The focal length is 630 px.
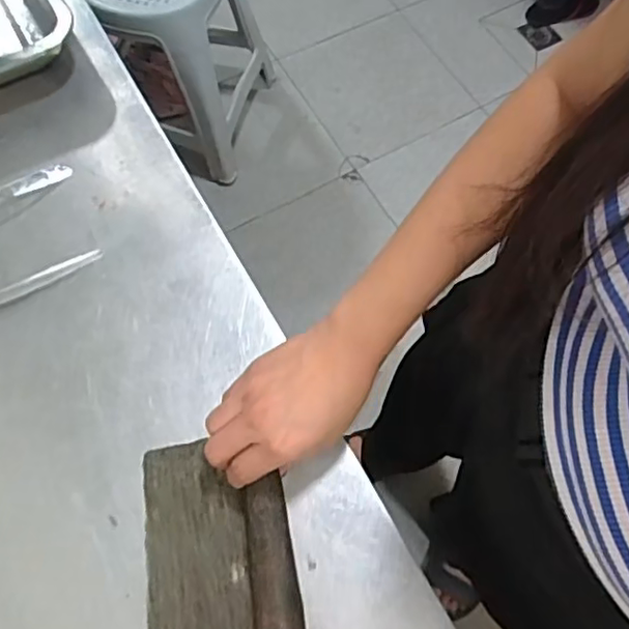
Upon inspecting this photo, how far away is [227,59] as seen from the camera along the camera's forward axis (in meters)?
1.553

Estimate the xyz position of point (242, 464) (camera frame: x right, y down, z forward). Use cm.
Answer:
(-4.4, 9.1, 43.1)

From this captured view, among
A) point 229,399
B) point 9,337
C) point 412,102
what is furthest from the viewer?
point 412,102

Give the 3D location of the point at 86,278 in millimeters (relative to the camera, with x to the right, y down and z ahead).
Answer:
(-181, -34, 522)

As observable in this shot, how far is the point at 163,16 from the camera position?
1064mm

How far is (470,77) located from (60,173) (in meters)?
1.312

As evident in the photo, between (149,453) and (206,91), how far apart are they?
0.962 meters

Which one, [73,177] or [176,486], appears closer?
[176,486]

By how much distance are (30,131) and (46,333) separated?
0.655ft

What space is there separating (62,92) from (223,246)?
0.230 m

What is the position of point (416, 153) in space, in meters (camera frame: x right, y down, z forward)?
(0.254, -0.404, 1.496)

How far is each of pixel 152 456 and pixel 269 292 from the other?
853mm

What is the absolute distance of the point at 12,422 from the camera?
49.3 cm

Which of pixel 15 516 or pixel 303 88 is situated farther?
pixel 303 88

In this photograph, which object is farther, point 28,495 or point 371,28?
point 371,28

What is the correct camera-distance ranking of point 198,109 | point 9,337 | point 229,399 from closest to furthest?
point 229,399
point 9,337
point 198,109

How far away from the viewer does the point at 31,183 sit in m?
0.540

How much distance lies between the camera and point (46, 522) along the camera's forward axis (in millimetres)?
469

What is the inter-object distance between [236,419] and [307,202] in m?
1.049

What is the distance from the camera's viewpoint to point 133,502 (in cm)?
47.4

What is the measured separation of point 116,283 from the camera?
1.717ft

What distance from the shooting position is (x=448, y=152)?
1498mm

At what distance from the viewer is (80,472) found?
48.3 cm
